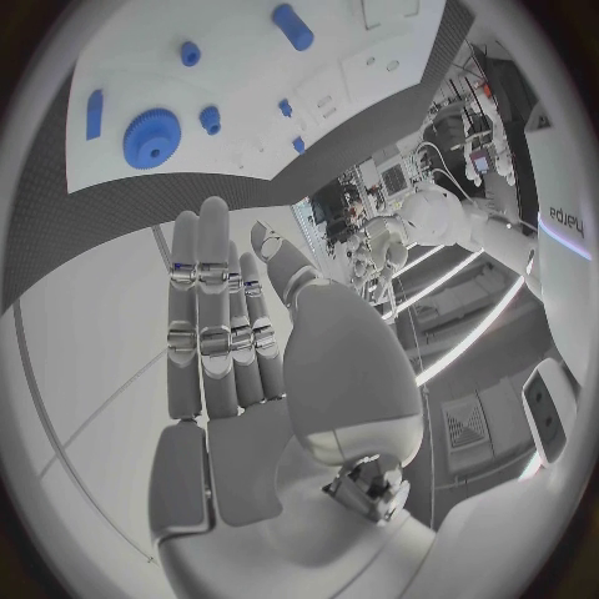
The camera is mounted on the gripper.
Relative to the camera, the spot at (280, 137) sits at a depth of 21.5 centimeters.
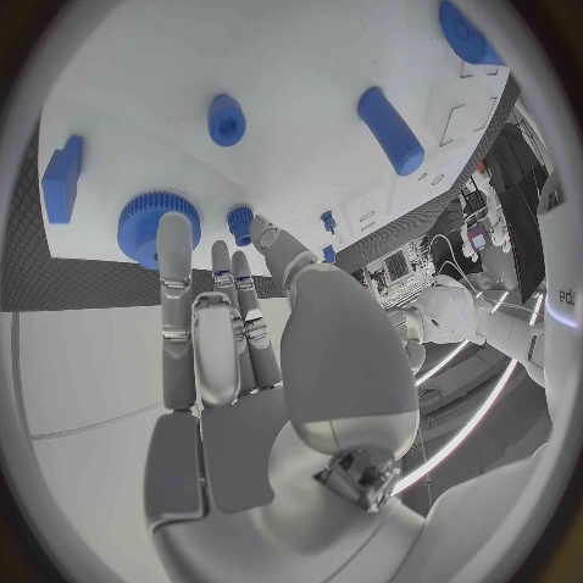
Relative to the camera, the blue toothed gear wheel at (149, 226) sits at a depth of 7.6 centimeters.
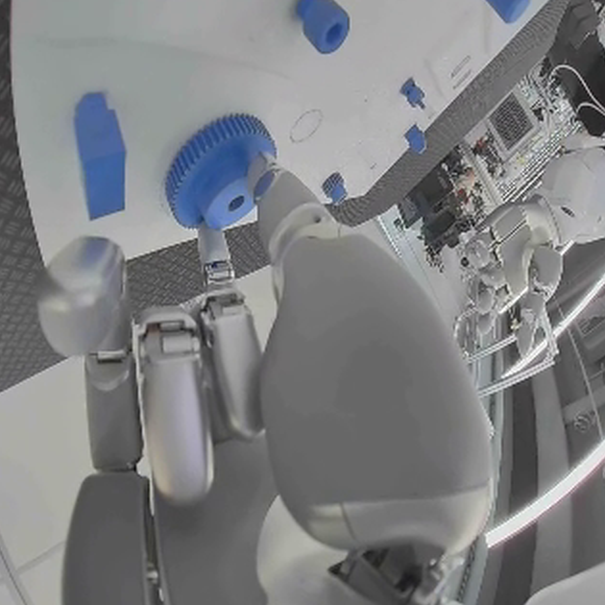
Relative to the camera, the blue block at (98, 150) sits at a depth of 5.1 centimeters.
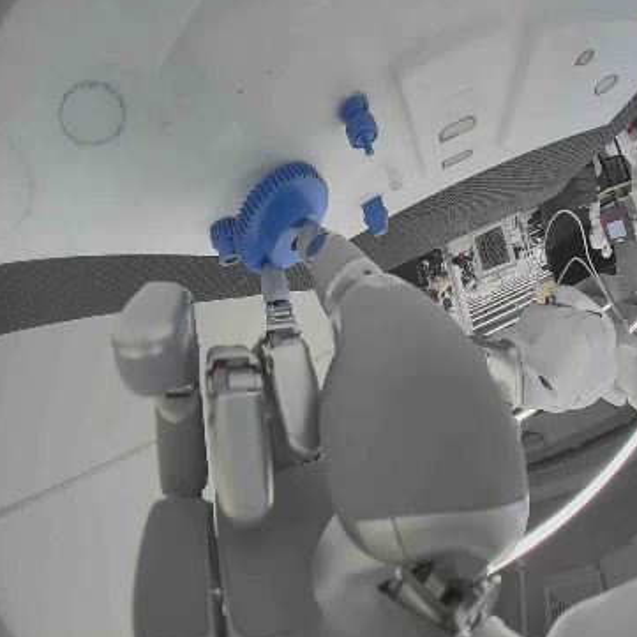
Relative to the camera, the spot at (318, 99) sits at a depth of 8.7 centimeters.
